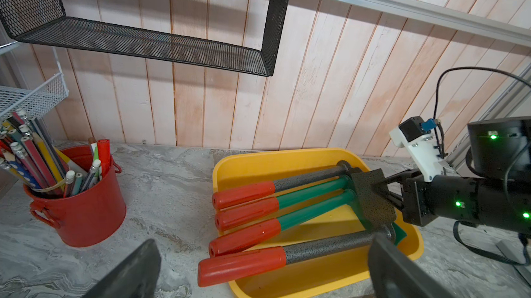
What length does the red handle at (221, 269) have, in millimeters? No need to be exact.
111 millimeters.
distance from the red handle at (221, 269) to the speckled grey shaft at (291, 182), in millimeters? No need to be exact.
194 millimeters.
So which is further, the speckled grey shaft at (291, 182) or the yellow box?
The speckled grey shaft.
